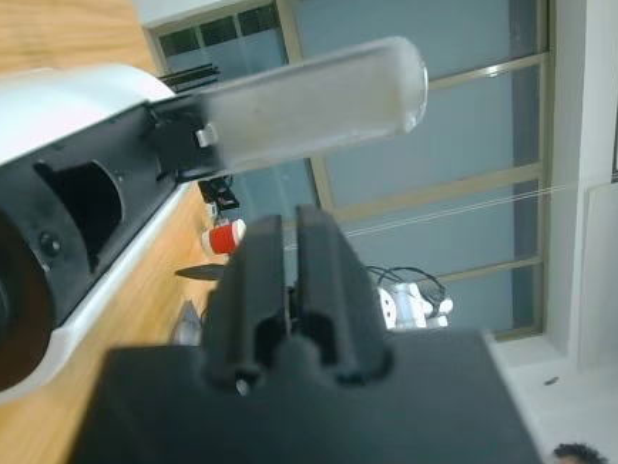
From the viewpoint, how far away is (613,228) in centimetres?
251.2

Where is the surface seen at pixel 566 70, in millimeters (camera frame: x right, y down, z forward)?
(1319, -829, 2311)

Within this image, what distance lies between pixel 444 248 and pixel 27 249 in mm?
2983

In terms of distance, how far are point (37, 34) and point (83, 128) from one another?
44.9 centimetres

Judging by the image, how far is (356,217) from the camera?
9.256 ft

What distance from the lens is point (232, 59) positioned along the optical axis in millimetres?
2421

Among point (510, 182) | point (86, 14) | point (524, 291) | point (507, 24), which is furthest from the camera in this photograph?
point (524, 291)

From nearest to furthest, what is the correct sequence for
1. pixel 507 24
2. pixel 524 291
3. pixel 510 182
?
pixel 507 24 < pixel 510 182 < pixel 524 291

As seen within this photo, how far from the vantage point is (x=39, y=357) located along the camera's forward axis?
120 millimetres

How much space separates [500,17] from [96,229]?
2.701 metres

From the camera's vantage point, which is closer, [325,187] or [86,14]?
[86,14]

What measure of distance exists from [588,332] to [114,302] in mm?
3125

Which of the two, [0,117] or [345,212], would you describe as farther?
[345,212]

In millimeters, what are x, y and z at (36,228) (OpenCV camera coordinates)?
(-76, -1, 113)

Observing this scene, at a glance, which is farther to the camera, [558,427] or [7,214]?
[558,427]

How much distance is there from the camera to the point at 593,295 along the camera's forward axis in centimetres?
270.1

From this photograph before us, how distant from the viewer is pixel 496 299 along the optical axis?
3.093 metres

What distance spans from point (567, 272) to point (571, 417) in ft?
3.123

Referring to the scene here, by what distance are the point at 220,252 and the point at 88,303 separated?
2.923 feet

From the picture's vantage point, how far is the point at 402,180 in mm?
2721

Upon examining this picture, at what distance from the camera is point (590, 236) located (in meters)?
2.536

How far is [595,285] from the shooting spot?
8.761 ft

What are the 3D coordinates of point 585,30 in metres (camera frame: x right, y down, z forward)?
(1.283, -0.933, 2.091)
